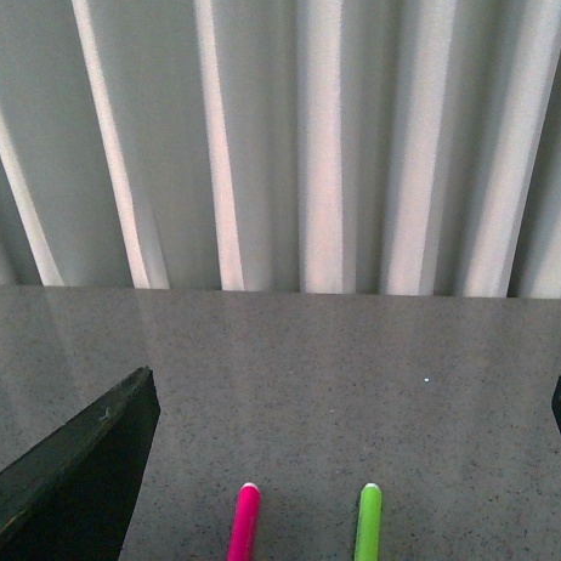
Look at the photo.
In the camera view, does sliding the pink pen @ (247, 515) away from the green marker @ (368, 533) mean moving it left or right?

Left.

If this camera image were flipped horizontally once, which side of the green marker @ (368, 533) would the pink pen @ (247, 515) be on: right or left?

Right.

